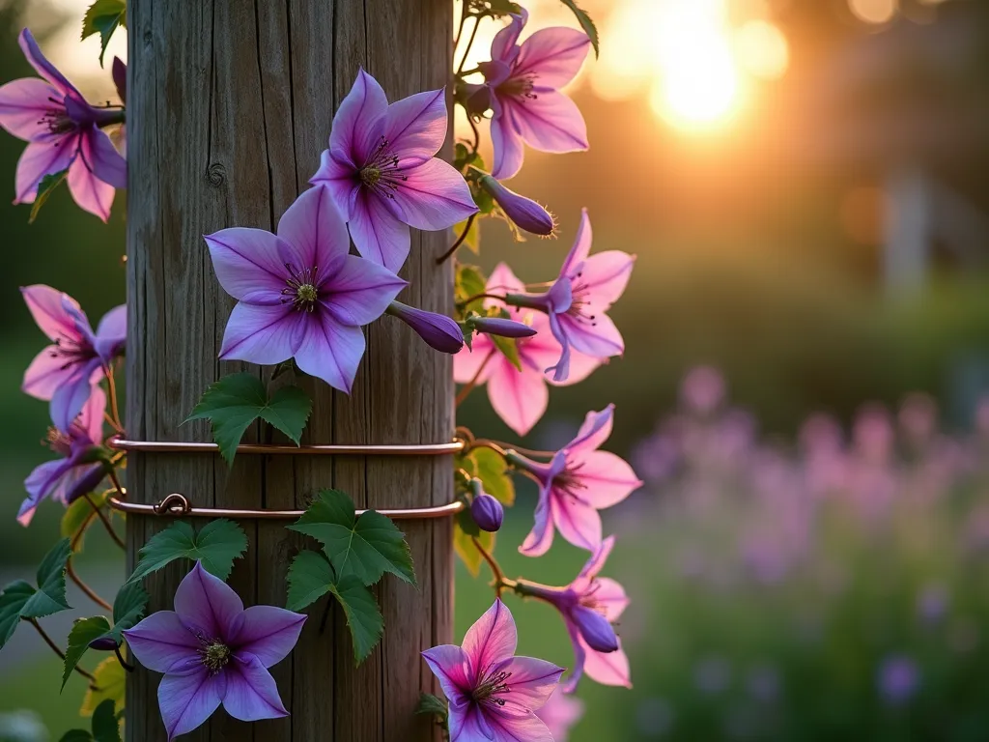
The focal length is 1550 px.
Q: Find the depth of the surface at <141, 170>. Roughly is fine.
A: Around 66 cm.
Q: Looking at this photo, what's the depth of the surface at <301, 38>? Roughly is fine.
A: Around 64 cm.
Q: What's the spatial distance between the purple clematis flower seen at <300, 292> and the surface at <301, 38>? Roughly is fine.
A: ~11 cm
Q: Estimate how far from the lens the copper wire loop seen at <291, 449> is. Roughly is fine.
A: The camera is 63 cm from the copper wire loop seen at <291, 449>.
